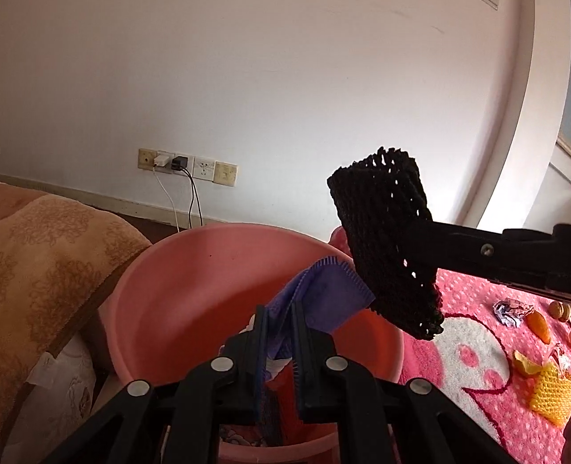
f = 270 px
Please report the distance between the lens and the spot at (x=119, y=337). Answer: 142 millimetres
Compare the depth of the spot at (x=382, y=54) and the spot at (x=220, y=200). Which is farther? Answer: the spot at (x=220, y=200)
Calculate the distance from the spot at (x=220, y=200) to the spot at (x=201, y=40). Answer: 635 millimetres
the camera and the spot at (x=401, y=95) more than 1300 millimetres apart? Reply YES or NO. Answer: NO
Please determine how far apart the spot at (x=486, y=171) and the spot at (x=401, y=95) are. Answer: 481 millimetres
Depth-wise, which is further back, the spot at (x=201, y=40) or the spot at (x=486, y=171)? Answer: the spot at (x=486, y=171)
depth of the spot at (x=264, y=28) Answer: 735 millimetres
